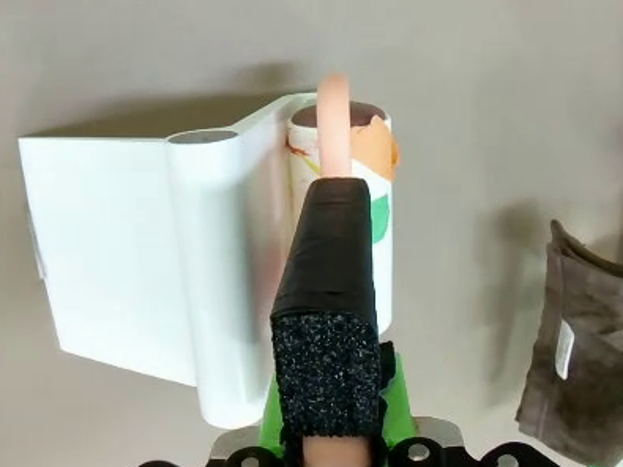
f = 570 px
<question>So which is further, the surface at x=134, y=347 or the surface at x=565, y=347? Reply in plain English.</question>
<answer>Of the surface at x=134, y=347 and the surface at x=565, y=347, the one farther from the camera is the surface at x=565, y=347.</answer>
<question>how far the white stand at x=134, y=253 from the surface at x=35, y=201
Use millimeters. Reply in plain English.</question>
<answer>The white stand at x=134, y=253 and the surface at x=35, y=201 sit about 57 mm from each other.</answer>
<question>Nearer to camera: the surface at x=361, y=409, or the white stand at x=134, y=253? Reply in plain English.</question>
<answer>Weighing the surface at x=361, y=409 against the white stand at x=134, y=253 for camera distance, the nearer is the surface at x=361, y=409.</answer>
